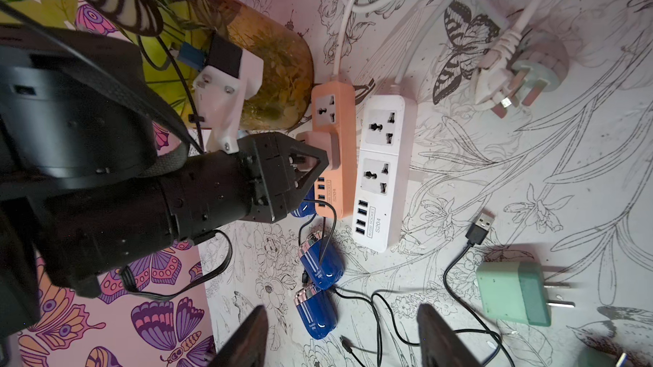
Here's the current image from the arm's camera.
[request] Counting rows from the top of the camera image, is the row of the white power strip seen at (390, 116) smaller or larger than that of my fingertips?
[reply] The row number is smaller for the white power strip seen at (390, 116).
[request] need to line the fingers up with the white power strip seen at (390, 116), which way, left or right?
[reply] The answer is right.
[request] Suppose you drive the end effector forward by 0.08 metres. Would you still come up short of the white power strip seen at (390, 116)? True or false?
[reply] true
